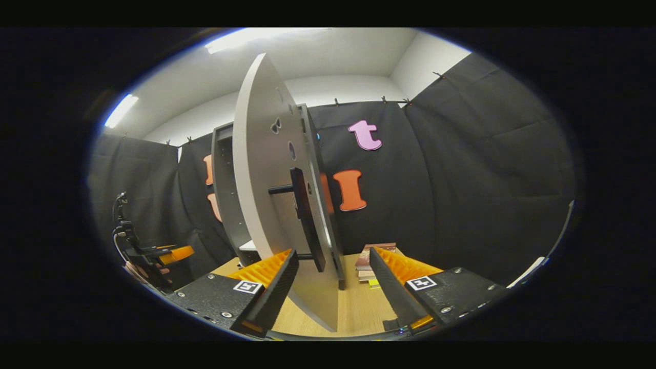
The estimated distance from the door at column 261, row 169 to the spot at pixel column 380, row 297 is 0.802 m.
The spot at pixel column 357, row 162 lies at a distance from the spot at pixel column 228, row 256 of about 1.399 m.
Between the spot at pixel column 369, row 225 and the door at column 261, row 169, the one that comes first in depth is the door at column 261, row 169.
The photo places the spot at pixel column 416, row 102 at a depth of 1.054 m.
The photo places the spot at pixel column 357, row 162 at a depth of 1.155 m.
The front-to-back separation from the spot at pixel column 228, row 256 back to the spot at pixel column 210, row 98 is 0.496 m.
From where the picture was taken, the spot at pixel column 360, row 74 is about 1.832 m away.
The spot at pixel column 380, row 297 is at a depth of 0.586 m.
